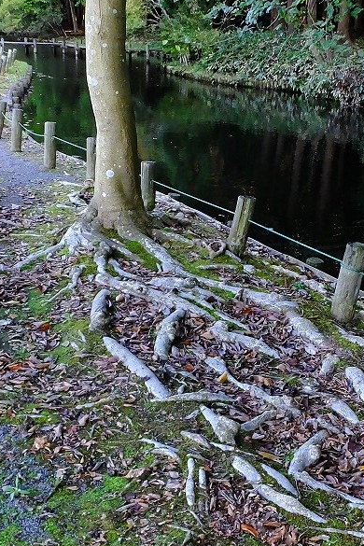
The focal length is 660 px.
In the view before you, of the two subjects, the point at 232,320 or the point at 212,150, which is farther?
the point at 212,150

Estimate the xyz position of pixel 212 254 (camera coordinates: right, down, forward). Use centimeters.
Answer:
(36, -21, 775)

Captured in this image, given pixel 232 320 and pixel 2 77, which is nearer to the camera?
pixel 232 320

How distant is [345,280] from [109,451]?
10.0ft

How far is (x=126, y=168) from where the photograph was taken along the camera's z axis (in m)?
7.77

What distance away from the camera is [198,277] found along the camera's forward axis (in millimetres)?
6880

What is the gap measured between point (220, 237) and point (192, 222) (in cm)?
57

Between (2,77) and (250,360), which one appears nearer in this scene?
(250,360)

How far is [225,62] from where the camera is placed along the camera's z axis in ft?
103

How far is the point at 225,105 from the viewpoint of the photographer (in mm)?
26509

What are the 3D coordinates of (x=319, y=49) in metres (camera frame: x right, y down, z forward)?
(5.51, -8.80, 26.87)

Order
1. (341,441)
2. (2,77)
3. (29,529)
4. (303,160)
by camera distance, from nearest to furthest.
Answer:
(29,529) → (341,441) → (303,160) → (2,77)

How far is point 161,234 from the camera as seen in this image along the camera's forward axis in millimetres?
8012

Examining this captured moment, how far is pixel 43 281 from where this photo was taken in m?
6.78

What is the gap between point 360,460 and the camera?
4156 mm

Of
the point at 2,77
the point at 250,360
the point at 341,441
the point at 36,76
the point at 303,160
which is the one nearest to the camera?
the point at 341,441

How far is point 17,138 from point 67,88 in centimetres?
1554

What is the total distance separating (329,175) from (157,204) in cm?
812

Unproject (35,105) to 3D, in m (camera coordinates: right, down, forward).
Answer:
(-4.84, -5.52, 23.00)

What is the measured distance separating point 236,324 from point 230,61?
27.2 m

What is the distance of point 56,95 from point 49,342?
21.5 meters

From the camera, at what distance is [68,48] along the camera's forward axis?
4232 cm

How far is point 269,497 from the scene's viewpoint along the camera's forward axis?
147 inches
